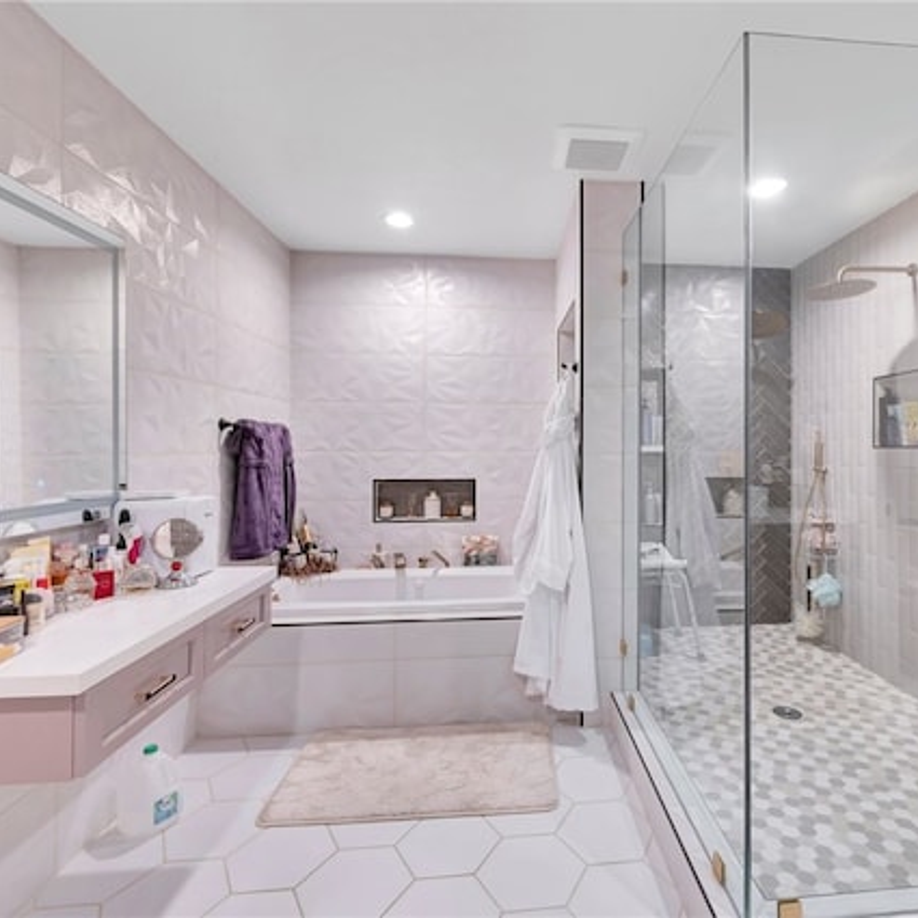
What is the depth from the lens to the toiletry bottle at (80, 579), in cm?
162.3
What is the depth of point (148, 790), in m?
1.89
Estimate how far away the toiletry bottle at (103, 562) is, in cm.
167.4
